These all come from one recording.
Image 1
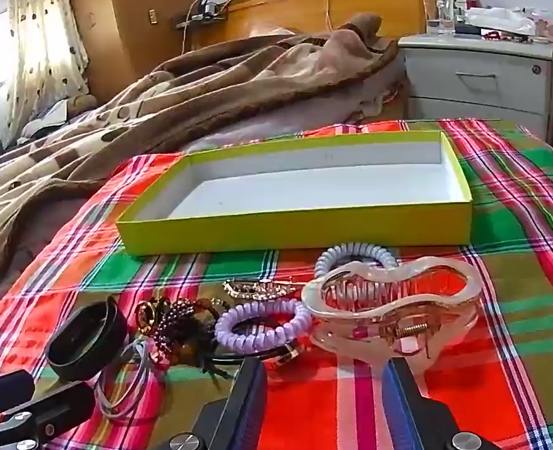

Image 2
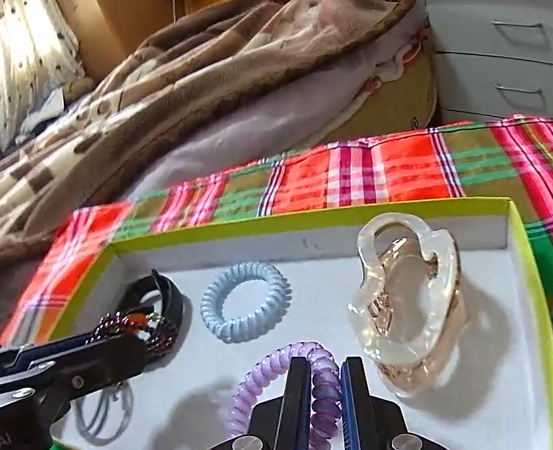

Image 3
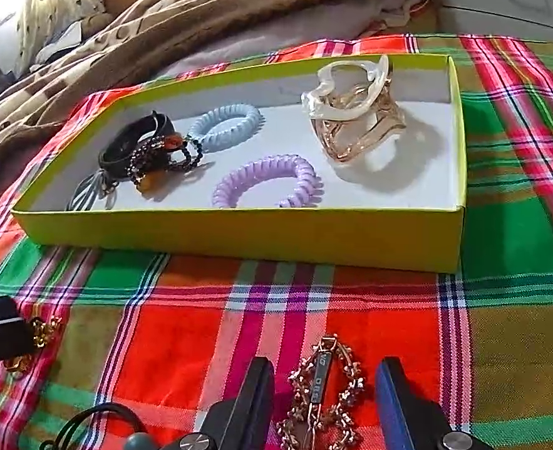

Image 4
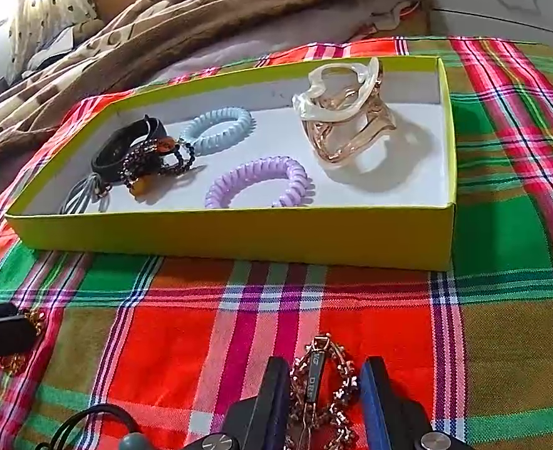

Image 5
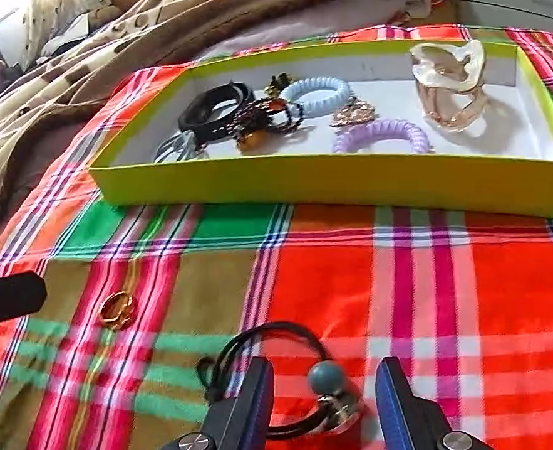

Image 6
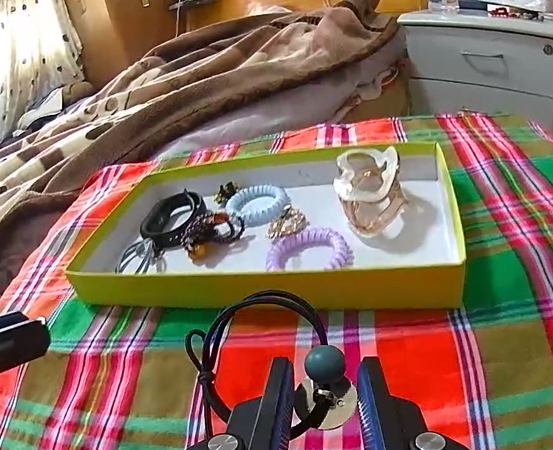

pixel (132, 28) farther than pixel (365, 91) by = 92 centimeters
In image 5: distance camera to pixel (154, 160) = 27 centimeters
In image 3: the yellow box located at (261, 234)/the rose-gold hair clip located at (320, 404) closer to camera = the rose-gold hair clip
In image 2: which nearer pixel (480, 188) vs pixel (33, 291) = pixel (480, 188)
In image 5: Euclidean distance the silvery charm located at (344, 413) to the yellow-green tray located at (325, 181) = 11 centimeters
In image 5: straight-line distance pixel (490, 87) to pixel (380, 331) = 21 centimeters
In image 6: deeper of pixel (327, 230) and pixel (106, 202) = pixel (106, 202)
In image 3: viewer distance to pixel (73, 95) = 54 centimeters
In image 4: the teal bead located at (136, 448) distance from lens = 11 centimeters
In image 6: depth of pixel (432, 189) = 29 centimeters
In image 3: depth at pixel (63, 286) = 20 centimeters
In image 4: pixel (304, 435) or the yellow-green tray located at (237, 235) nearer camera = pixel (304, 435)
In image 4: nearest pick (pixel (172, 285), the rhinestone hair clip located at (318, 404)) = the rhinestone hair clip located at (318, 404)
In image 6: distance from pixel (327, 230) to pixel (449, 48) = 75 centimeters
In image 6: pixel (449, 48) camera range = 77 centimeters
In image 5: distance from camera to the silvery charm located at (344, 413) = 11 centimeters
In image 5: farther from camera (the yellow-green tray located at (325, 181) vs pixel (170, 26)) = pixel (170, 26)
